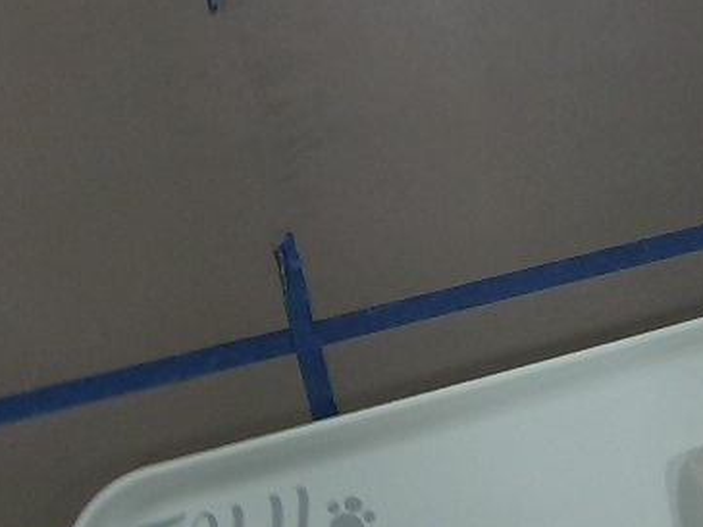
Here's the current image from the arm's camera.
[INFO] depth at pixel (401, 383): 13 in.
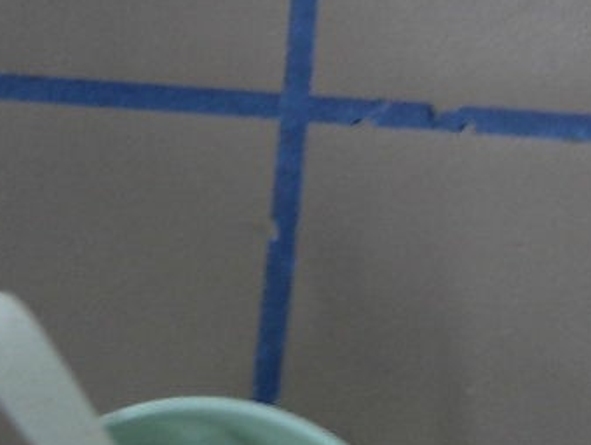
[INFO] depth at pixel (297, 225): 11 in.
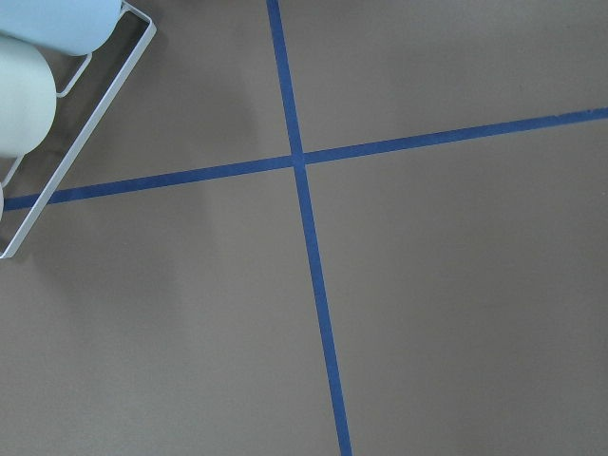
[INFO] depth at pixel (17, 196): 14 in.
